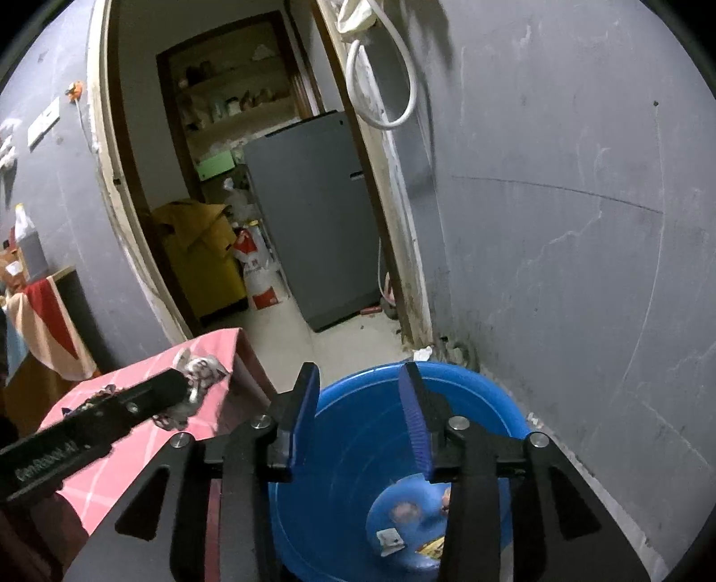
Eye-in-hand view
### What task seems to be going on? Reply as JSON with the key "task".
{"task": "putting trash into a bin"}

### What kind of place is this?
A room in a home

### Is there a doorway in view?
Yes, there is.

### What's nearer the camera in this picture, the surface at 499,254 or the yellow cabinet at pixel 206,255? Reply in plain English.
That's the surface at 499,254.

